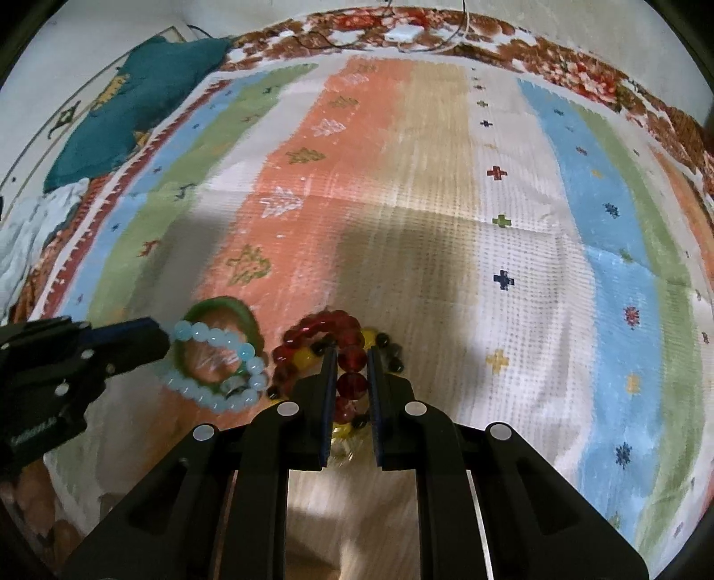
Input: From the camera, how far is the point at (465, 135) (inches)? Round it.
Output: 10 in.
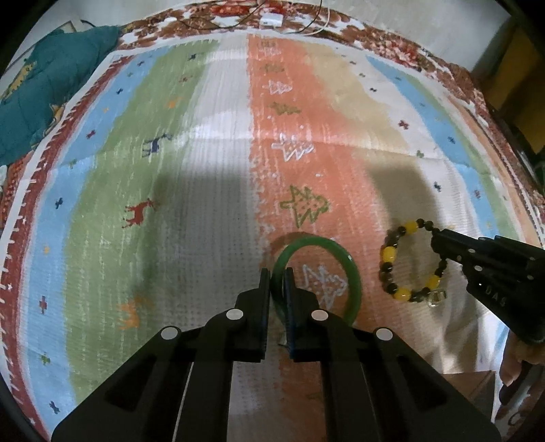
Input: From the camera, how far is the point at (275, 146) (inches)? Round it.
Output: 8 in.
